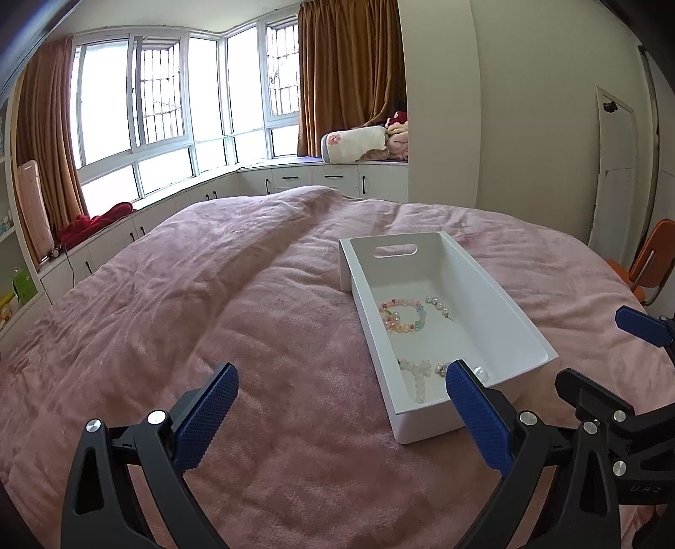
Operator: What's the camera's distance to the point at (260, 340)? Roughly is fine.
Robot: 34cm
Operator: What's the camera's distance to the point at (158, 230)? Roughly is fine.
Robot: 88cm
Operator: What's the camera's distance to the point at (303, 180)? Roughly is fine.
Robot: 182cm
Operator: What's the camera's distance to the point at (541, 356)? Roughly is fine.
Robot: 20cm
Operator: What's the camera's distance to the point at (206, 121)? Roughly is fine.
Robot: 208cm
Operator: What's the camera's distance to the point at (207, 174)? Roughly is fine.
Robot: 198cm
